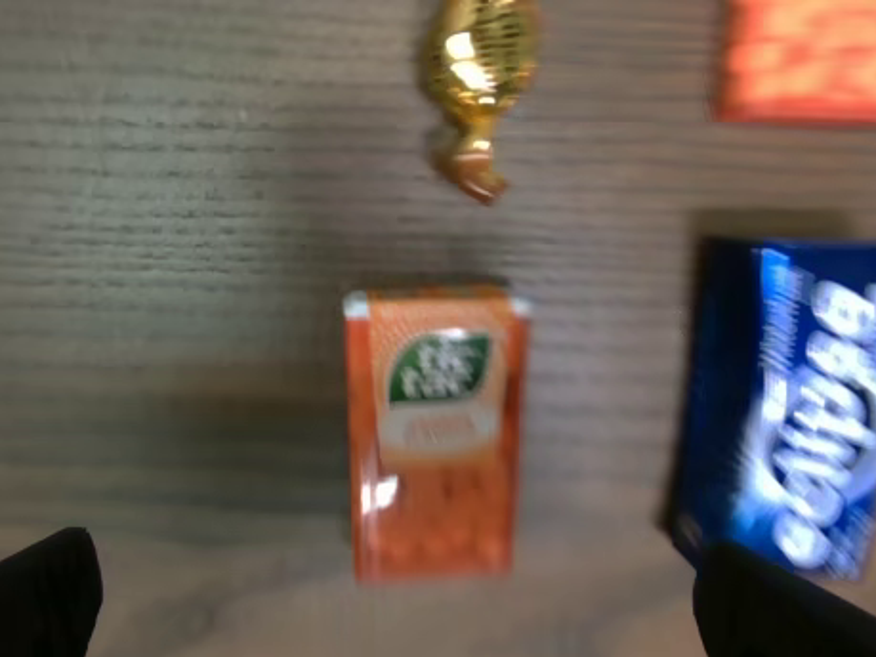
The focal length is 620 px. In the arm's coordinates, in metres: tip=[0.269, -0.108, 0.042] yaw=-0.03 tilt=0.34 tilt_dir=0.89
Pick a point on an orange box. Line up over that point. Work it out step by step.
Orange box: at (438, 340)
Where the gripper would land: (361, 487)
Offset right in the image: about 0.015 m
Offset up in the image: about 0.030 m
Image right, in the arm's axes = (cos(yaw), sin(yaw)) = (cos(-0.03), sin(-0.03)) = (1.000, -0.030)
Image up, in the arm's axes = (-sin(yaw), cos(yaw)) = (0.030, 1.000)
Move = offset right * image right + offset up * image up = 0.015 * (1.000, -0.030) + 0.030 * (0.030, 1.000) = (0.016, 0.030) m
Target = tip + move = (0.269, -0.108) + (0.016, 0.030) = (0.285, -0.078) m
Length of the move = sqrt(0.016^2 + 0.030^2) = 0.034 m
Lined up to begin with (within 0.02 m)? 0.034 >= 0.02, so no
